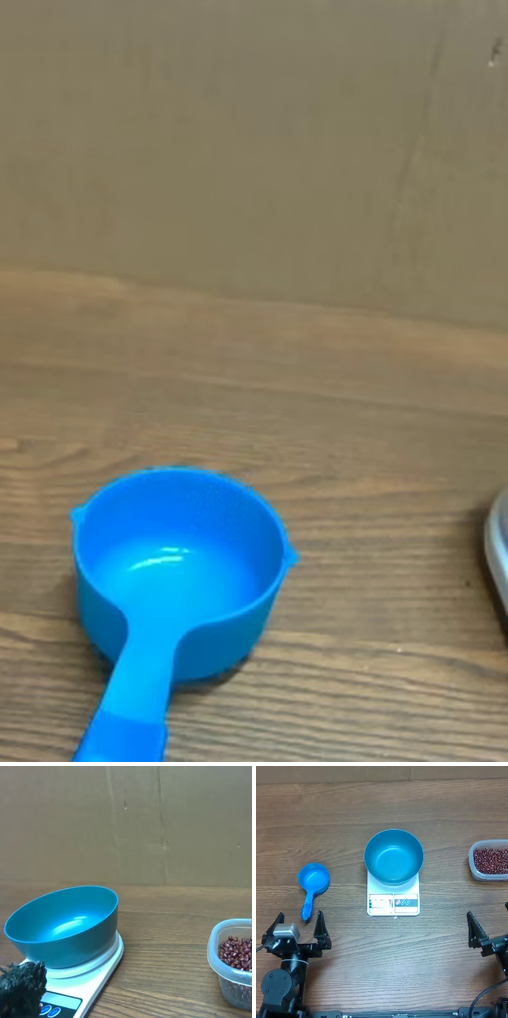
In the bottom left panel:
<question>For the white scale at 79,986, what's the left/right correction for the gripper? Reply in plain English.</question>
<answer>The lateral shift required before the jaws line up with the white scale at 79,986 is 109 millimeters left.</answer>
<question>For the blue bowl at 63,923, what's the left/right correction for the gripper? Reply in plain English.</question>
<answer>The lateral shift required before the jaws line up with the blue bowl at 63,923 is 174 millimeters left.</answer>
<question>Along the approach direction, how far must the gripper still advance to reach the white scale at 79,986? Reply in plain English.</question>
<answer>The forward distance from the fingertips along the tool axis to the white scale at 79,986 is 156 millimeters.</answer>
